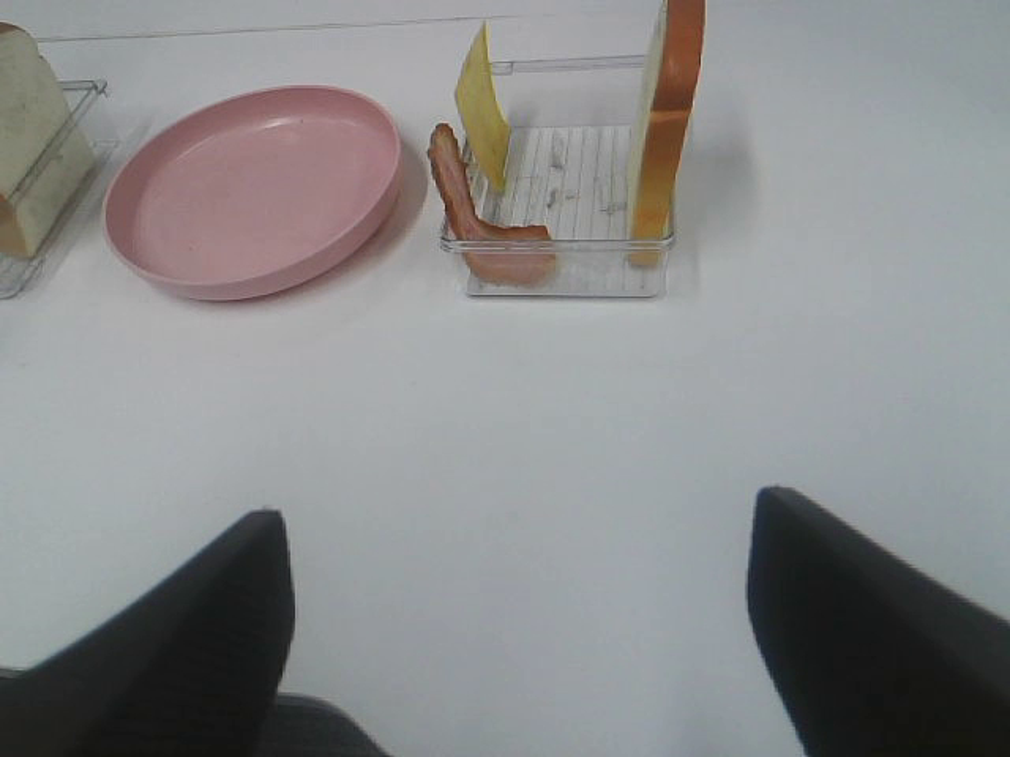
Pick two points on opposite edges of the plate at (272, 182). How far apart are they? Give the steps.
Physical size ≈ 19.9 cm
Opposite edges: (112, 246), (399, 142)
Size in the image = √((399 - 112)² + (246 - 142)²) = 305 px
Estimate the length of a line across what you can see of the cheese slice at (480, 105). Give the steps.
Physical size ≈ 9.2 cm
Opposite edges: (468, 50), (499, 192)
Size in the image = √((499 - 468)² + (192 - 50)²) = 145 px
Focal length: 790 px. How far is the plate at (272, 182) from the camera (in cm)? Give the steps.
Distance from the camera = focal length × physical size / size in the image = 790 × 19.9 / 305 = 51.5 cm
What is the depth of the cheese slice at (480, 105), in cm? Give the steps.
Distance from the camera = focal length × physical size / size in the image = 790 × 9.2 / 145 = 50.1 cm
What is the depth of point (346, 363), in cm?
46.2
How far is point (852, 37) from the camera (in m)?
0.616
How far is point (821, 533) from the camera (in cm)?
10.0
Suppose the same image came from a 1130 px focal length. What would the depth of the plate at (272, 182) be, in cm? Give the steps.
Distance from the camera = focal length × physical size / size in the image = 1130 × 19.9 / 305 = 73.7 cm
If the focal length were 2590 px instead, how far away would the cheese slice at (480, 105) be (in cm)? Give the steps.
Distance from the camera = focal length × physical size / size in the image = 2590 × 9.2 / 145 = 164.3 cm
